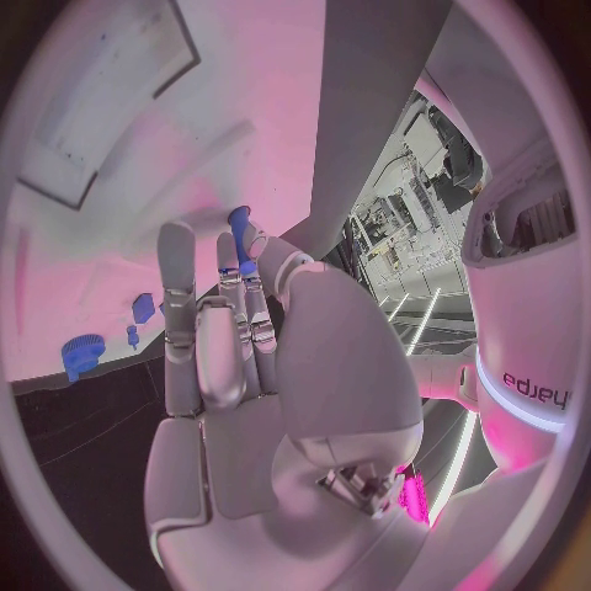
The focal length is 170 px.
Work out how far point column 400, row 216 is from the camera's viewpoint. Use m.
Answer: 2.545 m
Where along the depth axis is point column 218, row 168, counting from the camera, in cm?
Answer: 8.5 cm
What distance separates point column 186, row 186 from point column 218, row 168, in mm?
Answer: 21 mm
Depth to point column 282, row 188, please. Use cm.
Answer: 14.5 cm
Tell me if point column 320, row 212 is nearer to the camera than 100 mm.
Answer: no
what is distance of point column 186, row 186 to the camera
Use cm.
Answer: 7.9 cm
